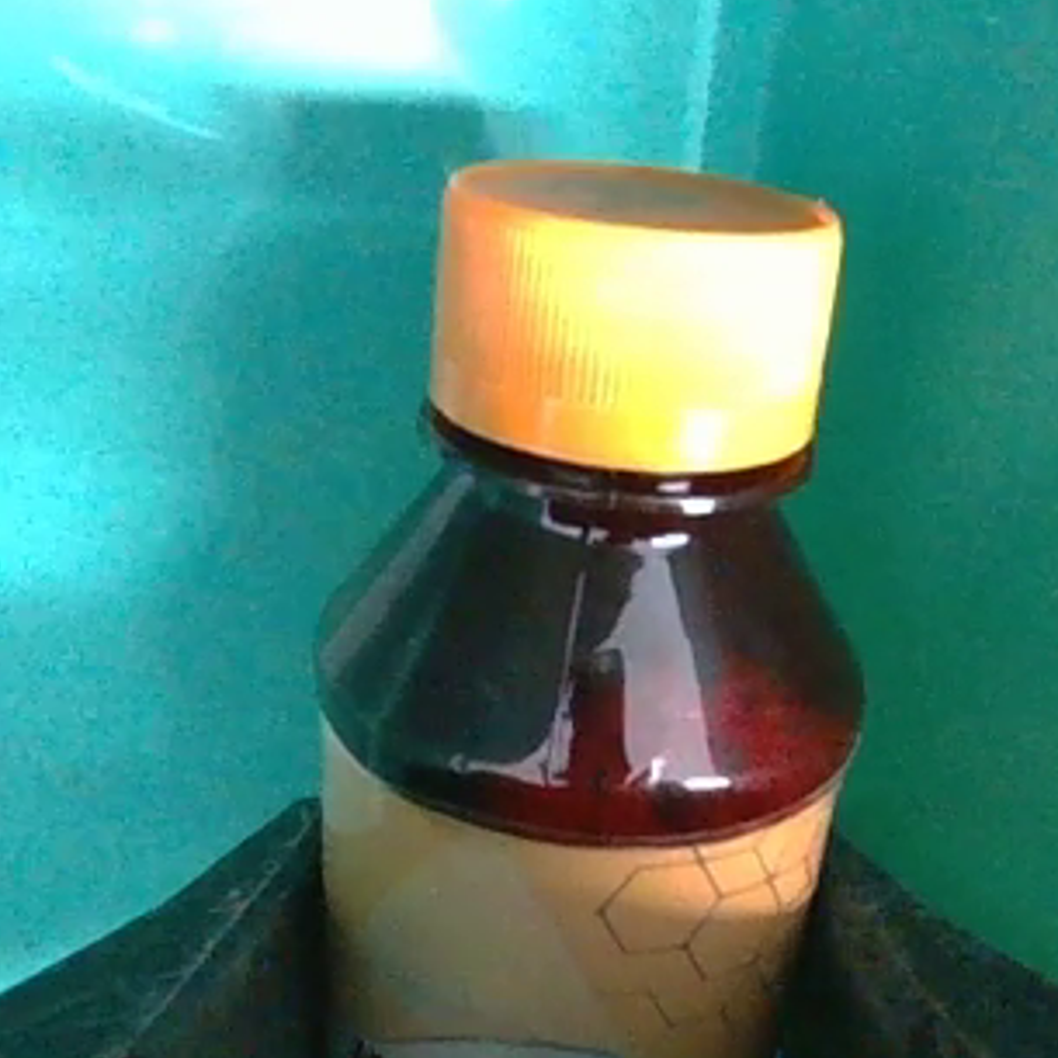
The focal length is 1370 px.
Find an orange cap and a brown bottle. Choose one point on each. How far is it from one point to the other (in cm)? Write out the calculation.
Orange cap: at (633, 317), depth ≈ 9.1 cm
Brown bottle: at (591, 674), depth ≈ 9.8 cm
Offset in the image plane ≈ 2.4 cm
Depth offset = 9.8 - 9.1 = 0.7 cm
Straight-line distance = sqrt(offset in the image plane^2 + depth offset^2) = sqrt(2.4^2 + 0.7^2) = 2.5 cm
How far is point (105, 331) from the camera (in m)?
0.13
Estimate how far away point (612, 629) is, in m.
0.10
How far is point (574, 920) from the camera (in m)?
0.10
